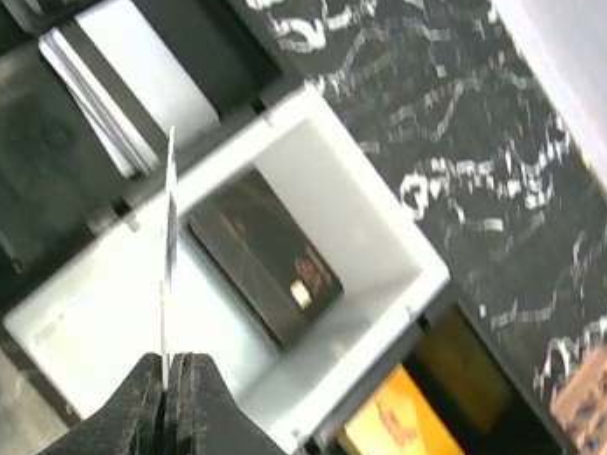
The white tray located at <364, 349> or pixel <403, 140>: which one is farther away from the camera?
Answer: pixel <403, 140>
Does pixel <98, 352> lie farther from the camera than pixel <219, 261>?
Answer: No.
Guess how far pixel <224, 252> is from the lens. (in m) Number only.
Answer: 0.373
